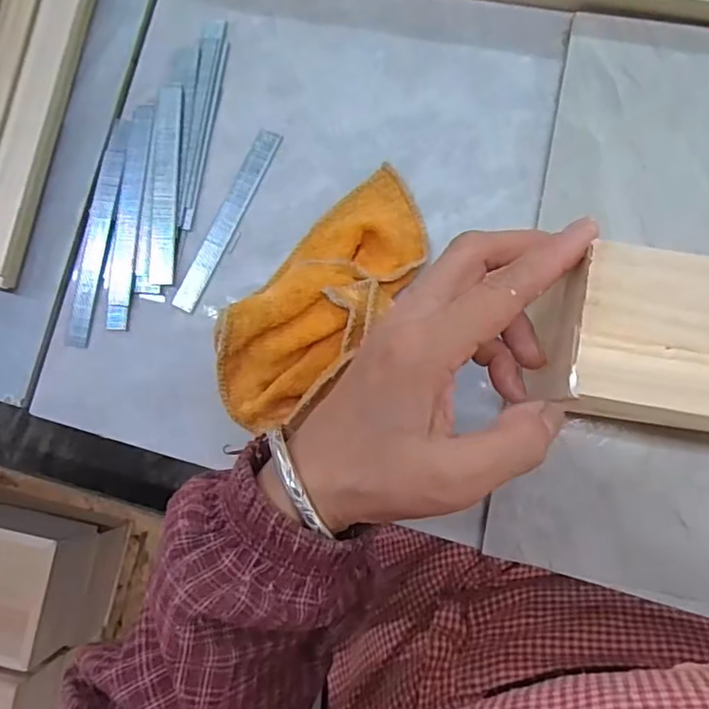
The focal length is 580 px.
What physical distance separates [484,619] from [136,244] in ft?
0.960

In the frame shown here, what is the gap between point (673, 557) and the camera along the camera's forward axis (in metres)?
0.295

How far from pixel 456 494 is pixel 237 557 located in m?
0.085

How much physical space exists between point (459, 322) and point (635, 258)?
6.9 cm

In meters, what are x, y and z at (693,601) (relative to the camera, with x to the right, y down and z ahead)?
(0.171, 0.125, 0.294)

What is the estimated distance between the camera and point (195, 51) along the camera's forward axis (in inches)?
13.67

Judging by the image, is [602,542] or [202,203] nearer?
[602,542]

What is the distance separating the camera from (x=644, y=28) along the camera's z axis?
0.319 m

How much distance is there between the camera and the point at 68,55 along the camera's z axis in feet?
1.134

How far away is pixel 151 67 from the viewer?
349mm

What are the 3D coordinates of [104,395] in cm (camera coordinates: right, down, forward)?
(-14.4, 2.3, 33.5)

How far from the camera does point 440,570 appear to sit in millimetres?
367

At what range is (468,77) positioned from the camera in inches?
13.05

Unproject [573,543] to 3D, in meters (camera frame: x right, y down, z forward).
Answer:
(0.113, 0.097, 0.299)

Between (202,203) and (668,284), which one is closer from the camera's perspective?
(668,284)

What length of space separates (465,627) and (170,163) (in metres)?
0.316

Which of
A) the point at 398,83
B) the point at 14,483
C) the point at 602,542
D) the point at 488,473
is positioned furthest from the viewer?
the point at 14,483

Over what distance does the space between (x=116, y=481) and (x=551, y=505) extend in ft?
3.402

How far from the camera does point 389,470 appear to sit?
20.0 centimetres

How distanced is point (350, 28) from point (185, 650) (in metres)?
0.328

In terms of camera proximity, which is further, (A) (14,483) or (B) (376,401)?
(A) (14,483)

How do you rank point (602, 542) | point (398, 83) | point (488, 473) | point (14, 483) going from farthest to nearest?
point (14, 483) → point (398, 83) → point (602, 542) → point (488, 473)

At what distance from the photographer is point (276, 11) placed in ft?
1.136
